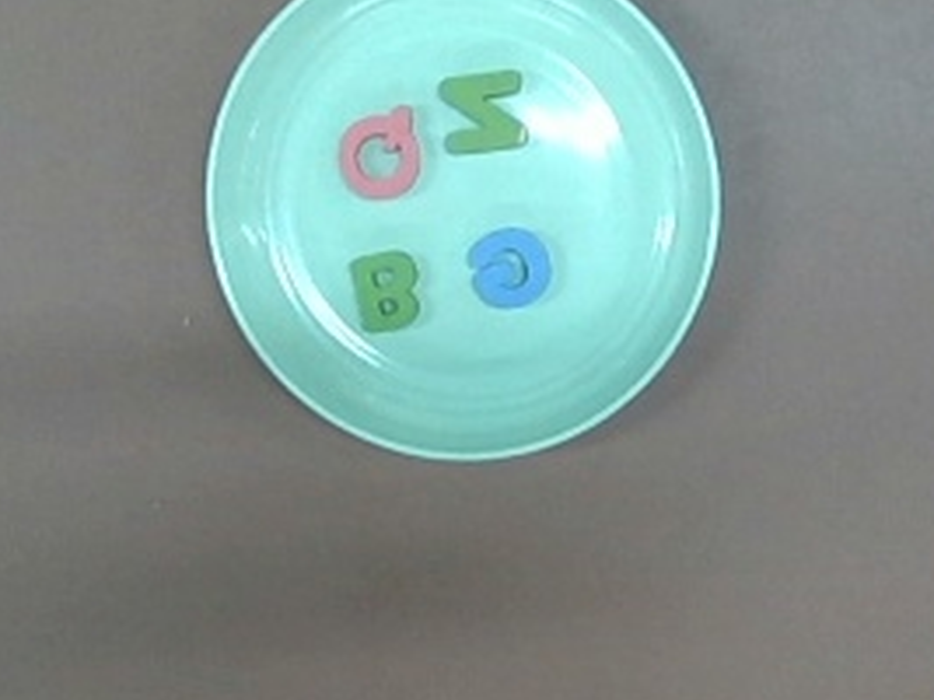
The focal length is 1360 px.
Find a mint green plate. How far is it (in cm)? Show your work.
Location: (463, 159)
Edges: (280, 16), (646, 382)
Span in pixels = √((646 - 280)² + (382 - 16)²) = 518 px
True span ≈ 19.7 cm
Depth = focal length × true span / span in pixels = 1360 × 19.7 / 518 = 51.7 cm
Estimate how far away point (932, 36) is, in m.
0.518
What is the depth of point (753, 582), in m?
0.564
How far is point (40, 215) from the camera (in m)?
0.557
